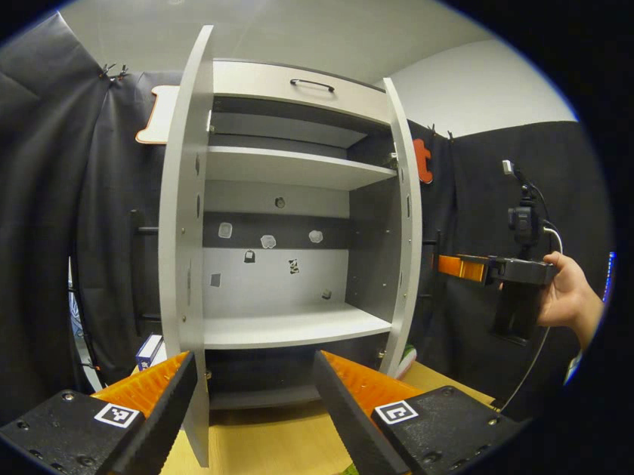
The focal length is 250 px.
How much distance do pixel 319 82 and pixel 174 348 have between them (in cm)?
67.8

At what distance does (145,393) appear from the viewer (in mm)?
67

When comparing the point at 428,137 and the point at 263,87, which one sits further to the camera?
the point at 428,137

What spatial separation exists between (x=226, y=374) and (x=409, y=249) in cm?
61.0

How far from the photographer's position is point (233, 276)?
0.66 meters

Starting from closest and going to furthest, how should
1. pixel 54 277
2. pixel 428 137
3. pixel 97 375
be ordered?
pixel 54 277
pixel 97 375
pixel 428 137

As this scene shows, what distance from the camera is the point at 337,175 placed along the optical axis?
644 mm

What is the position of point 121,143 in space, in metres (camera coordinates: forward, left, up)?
(0.571, 0.641, 0.395)

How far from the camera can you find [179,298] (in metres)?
0.18

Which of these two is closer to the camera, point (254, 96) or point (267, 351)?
point (254, 96)

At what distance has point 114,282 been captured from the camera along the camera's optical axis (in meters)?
0.57

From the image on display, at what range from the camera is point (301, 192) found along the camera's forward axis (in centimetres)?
74.7

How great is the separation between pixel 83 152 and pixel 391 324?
3.602 feet

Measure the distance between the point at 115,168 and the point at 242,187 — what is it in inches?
18.15

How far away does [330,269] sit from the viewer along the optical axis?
79.2 centimetres

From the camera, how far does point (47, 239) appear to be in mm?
338

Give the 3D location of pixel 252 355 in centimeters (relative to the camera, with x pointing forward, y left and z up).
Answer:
(68.5, 19.0, -44.1)
